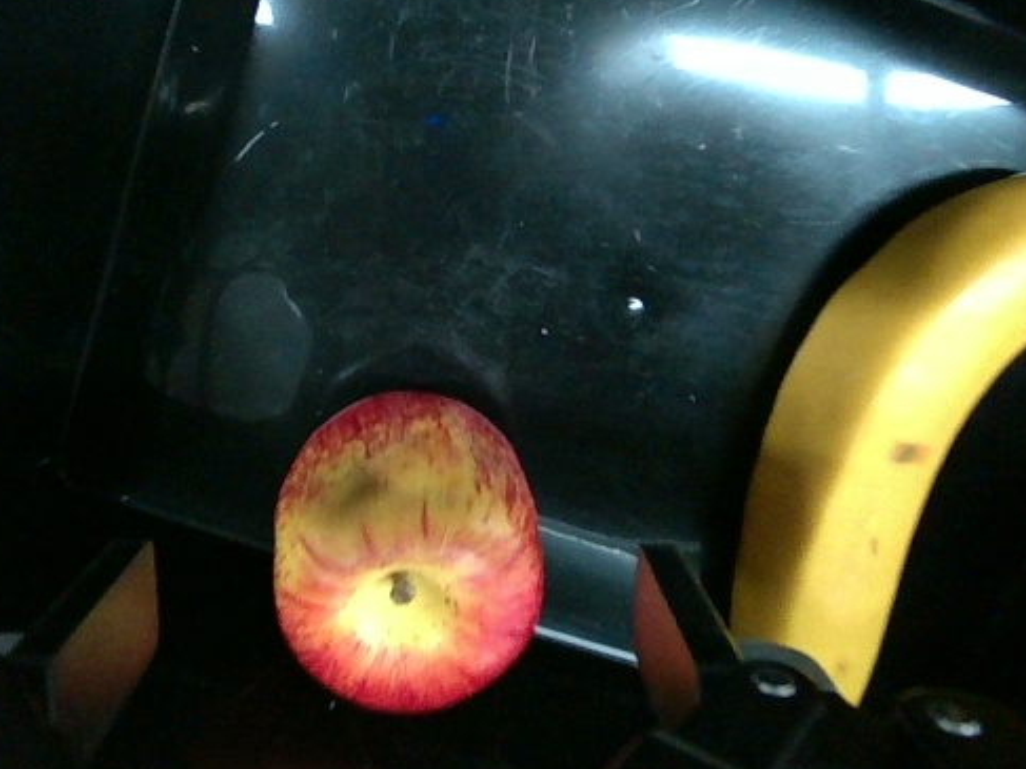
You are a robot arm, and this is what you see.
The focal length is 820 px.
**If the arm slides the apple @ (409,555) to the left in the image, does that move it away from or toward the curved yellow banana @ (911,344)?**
away from

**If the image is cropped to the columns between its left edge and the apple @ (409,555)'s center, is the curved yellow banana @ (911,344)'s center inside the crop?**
no

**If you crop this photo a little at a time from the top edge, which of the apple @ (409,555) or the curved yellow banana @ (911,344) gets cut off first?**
the curved yellow banana

